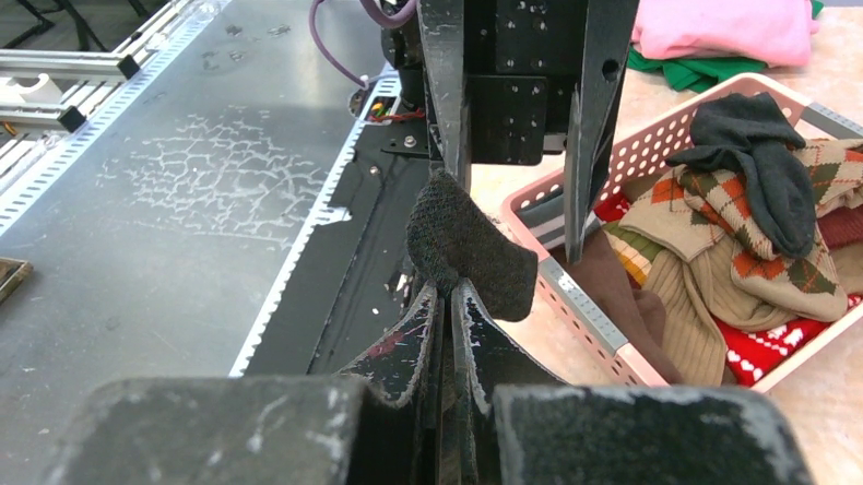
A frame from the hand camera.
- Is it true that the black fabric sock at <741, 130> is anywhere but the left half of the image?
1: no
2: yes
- 2
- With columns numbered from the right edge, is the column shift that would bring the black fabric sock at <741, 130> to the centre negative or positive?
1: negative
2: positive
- 2
